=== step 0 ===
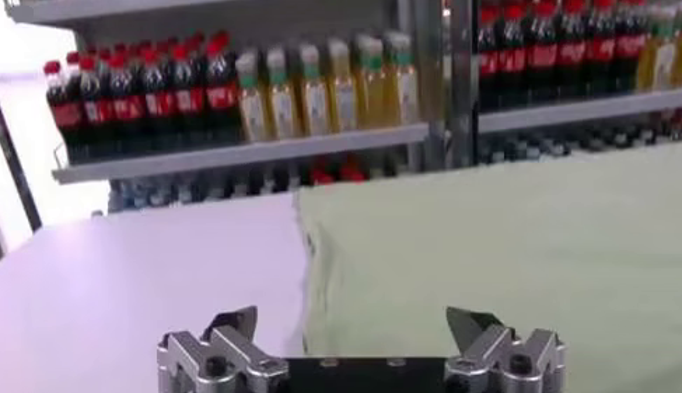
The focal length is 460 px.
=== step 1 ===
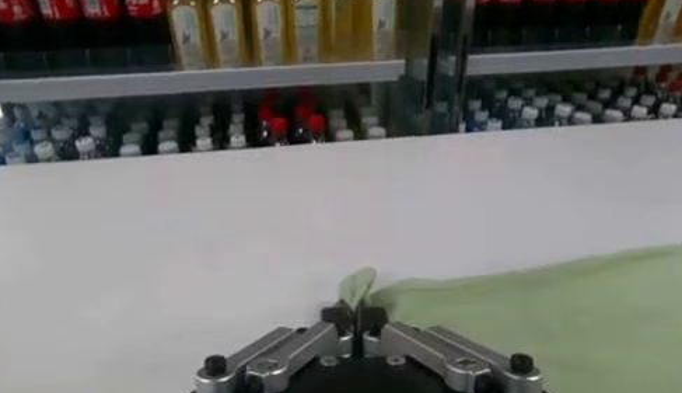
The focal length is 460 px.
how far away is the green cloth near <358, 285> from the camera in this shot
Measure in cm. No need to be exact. 25cm
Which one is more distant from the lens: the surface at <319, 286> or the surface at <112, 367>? The surface at <319, 286>
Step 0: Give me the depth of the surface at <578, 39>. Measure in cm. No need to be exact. 110cm
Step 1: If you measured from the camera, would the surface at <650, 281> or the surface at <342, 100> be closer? The surface at <650, 281>
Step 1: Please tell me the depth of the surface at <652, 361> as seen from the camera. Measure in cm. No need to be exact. 21cm
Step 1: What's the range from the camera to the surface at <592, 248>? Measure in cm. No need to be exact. 28cm
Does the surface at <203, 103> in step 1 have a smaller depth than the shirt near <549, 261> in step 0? No
